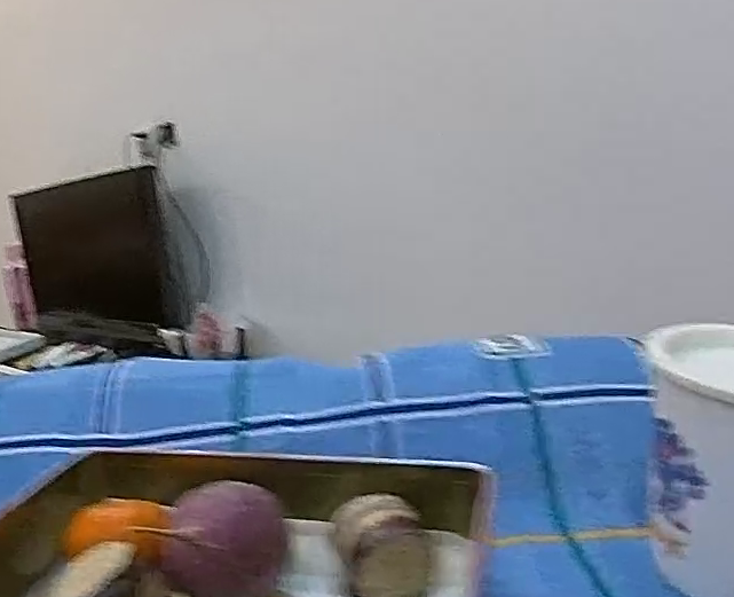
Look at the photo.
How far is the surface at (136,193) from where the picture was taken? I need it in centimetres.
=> 179 centimetres.
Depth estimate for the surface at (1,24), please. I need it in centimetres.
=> 233 centimetres.
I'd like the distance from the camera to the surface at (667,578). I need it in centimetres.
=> 26 centimetres.
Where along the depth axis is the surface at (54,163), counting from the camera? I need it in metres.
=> 2.27 metres.
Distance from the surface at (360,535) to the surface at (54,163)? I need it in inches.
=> 93 inches.
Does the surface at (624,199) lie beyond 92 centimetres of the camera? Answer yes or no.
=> Yes.
